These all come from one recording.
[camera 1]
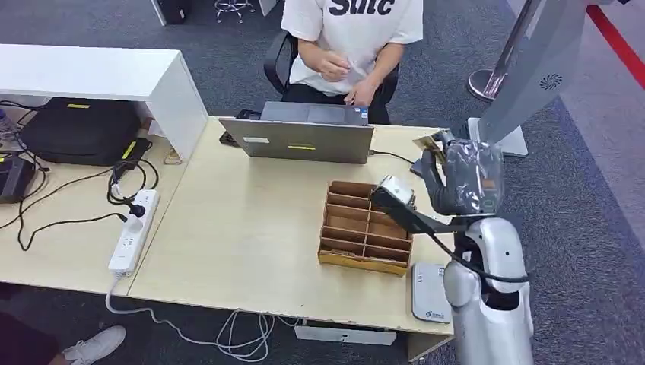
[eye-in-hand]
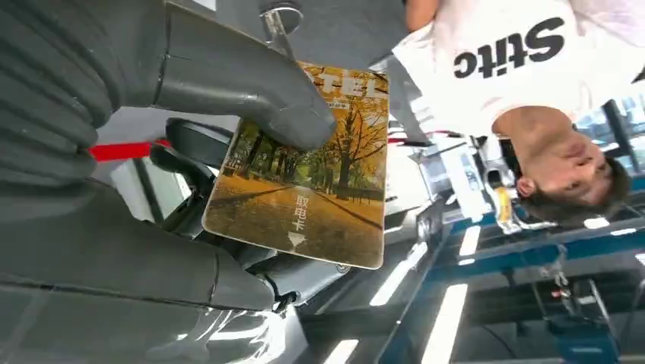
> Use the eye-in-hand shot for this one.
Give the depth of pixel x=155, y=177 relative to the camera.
Roughly 10.5ft.
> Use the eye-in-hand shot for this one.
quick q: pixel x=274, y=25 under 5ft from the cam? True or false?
False.
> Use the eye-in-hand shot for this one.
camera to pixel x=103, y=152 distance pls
The depth is 2.9ft.
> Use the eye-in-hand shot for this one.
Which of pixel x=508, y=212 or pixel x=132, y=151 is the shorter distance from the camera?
Pixel x=132, y=151, by the look of it.
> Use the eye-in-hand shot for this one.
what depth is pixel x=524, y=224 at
About 6.1ft from the camera.
